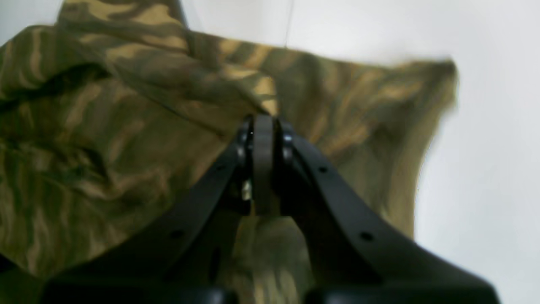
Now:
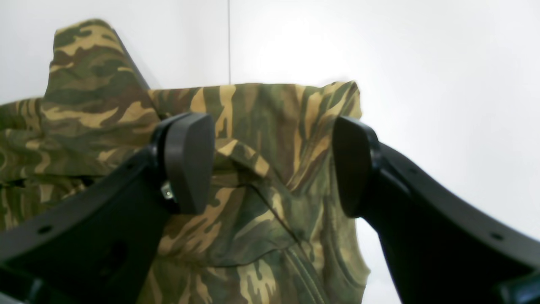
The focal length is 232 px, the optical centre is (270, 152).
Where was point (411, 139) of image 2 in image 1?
[485, 216]
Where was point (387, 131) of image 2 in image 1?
[455, 201]
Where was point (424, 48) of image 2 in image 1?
[523, 104]
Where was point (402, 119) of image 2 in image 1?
[478, 189]
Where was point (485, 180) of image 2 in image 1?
out of view
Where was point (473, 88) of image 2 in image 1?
out of view
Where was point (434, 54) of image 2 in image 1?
[536, 114]
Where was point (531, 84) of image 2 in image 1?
out of view
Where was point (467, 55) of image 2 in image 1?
out of view
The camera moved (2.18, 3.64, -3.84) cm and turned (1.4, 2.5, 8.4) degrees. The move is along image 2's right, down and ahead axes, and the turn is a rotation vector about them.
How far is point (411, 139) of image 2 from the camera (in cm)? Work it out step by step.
In image 1: (485, 216)
Lens distortion: small
Corrected for the turn = (485, 216) rotated by (-1.4, -2.5, -8.4) degrees = (475, 189)
Shift in x = 475 - 411 = 64 px
Pixels from centre = 475 - 270 = 205 px
Depth = (focal length * move right - pixels from centre * move ahead) / shift = (232 * 2.18 - 205 * (-3.84)) / 64 = (505.76 - (-787.2)) / 64 = 1292.96 / 64 = 20.2 cm
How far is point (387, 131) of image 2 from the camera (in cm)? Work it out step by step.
In image 1: (455, 201)
Lens distortion: small
Corrected for the turn = (455, 201) rotated by (-1.4, -2.5, -8.4) degrees = (445, 179)
Shift in x = 445 - 387 = 58 px
Pixels from centre = 445 - 270 = 175 px
Depth = (focal length * move right - pixels from centre * move ahead) / shift = (232 * 2.18 - 175 * (-3.84)) / 58 = (505.76 - (-672)) / 58 = 1177.76 / 58 = 20.3 cm
